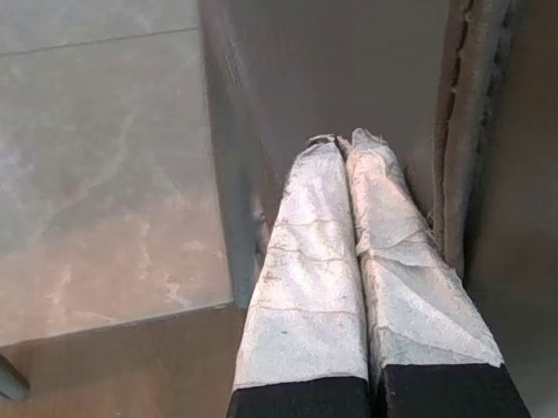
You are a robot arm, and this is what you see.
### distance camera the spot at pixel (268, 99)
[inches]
9.9 in

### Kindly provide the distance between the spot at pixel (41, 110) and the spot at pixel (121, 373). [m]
0.437 m

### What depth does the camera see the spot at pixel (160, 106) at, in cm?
97.9 cm

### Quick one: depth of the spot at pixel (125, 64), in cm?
102.3 cm

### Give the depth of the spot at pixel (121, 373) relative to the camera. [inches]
29.9 in

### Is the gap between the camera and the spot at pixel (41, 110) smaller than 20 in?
no

